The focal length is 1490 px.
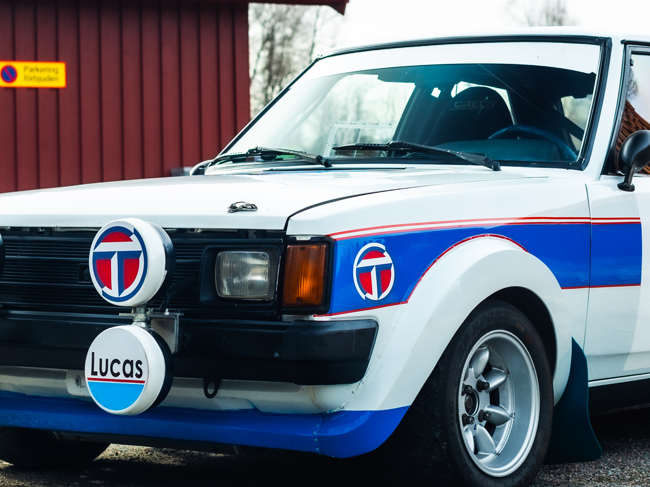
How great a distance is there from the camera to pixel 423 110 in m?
5.90

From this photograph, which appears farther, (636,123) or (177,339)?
(636,123)

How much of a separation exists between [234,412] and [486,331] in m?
0.84

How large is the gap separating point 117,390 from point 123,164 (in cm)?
1244

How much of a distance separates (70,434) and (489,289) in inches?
57.6

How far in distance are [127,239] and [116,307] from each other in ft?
0.84

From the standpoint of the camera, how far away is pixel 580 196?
17.2ft

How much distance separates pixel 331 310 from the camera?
14.4 feet

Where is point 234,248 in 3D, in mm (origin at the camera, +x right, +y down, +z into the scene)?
(-271, 15, 4524)

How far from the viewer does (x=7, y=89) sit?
52.9 ft

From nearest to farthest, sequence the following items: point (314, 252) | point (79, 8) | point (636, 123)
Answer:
1. point (314, 252)
2. point (636, 123)
3. point (79, 8)

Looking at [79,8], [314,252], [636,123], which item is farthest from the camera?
[79,8]

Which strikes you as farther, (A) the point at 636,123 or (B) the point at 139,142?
(B) the point at 139,142

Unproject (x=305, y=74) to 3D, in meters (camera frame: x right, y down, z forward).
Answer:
(-0.08, -0.74, 6.53)

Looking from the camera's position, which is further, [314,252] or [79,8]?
[79,8]

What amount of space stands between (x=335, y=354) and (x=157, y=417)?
686 millimetres

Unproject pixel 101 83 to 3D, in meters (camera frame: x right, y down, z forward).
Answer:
(-2.47, -1.78, 16.62)

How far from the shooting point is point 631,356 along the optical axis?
18.1ft

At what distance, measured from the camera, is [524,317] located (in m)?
4.96

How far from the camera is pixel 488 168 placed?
5.32 meters

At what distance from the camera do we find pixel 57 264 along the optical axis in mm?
4871

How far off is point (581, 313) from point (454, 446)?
2.71ft

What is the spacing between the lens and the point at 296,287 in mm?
4426
